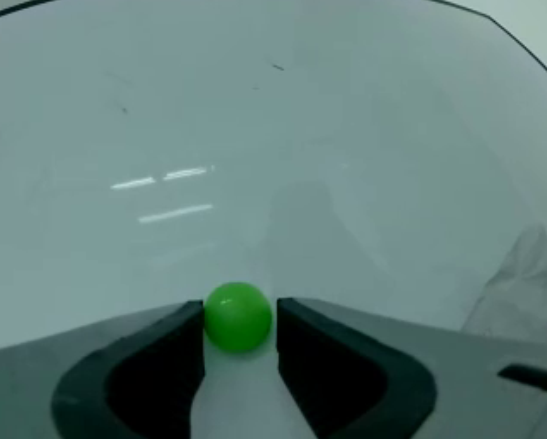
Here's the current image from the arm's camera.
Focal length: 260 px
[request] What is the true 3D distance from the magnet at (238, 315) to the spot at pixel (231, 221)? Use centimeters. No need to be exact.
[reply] approximately 5 centimetres
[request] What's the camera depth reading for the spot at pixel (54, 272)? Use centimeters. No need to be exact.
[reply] approximately 10 centimetres
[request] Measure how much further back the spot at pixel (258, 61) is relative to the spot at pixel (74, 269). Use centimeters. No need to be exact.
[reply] approximately 9 centimetres
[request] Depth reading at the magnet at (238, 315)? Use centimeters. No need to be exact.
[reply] approximately 11 centimetres
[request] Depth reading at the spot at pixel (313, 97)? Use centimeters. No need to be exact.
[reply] approximately 19 centimetres
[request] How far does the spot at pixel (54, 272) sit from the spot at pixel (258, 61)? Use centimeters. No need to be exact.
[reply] approximately 21 centimetres
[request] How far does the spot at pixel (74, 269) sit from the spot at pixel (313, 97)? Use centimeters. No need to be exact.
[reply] approximately 19 centimetres
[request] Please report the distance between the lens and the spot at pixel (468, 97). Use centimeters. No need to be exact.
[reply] approximately 24 centimetres
